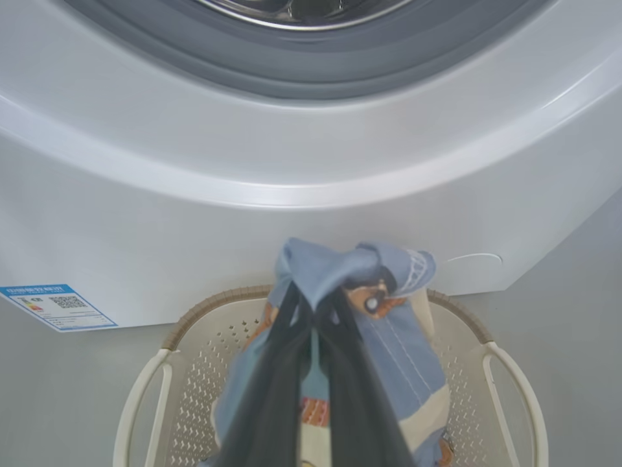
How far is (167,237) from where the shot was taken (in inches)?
9.57

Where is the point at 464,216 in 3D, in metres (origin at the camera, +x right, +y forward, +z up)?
(0.132, 0.269, 0.014)

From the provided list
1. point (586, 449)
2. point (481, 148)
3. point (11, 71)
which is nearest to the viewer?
point (11, 71)

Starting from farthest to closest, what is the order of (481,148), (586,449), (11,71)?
1. (586,449)
2. (481,148)
3. (11,71)

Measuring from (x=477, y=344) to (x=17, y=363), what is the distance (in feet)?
1.609

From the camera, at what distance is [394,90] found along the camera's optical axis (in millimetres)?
188

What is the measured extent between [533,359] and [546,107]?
335 mm

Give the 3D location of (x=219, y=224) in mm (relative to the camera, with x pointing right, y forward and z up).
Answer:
(-68, 238, 7)

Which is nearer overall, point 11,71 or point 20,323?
point 11,71

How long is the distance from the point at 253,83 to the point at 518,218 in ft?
0.838

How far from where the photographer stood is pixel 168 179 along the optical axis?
20.8 cm

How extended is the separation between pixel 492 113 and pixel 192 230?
227mm

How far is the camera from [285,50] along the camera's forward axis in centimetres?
16.4

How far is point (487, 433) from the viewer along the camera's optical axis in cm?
25.4

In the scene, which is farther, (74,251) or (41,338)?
(41,338)

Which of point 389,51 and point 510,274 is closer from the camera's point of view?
point 389,51

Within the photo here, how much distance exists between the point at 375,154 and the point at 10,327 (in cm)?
46.6

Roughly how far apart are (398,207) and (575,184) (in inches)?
5.95

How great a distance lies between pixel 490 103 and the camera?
19.8 cm

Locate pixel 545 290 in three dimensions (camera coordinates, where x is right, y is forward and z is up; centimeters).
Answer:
(34.7, 45.2, -8.4)

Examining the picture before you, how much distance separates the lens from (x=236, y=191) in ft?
0.736

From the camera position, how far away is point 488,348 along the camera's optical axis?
0.260 m

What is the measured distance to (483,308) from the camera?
0.429 m
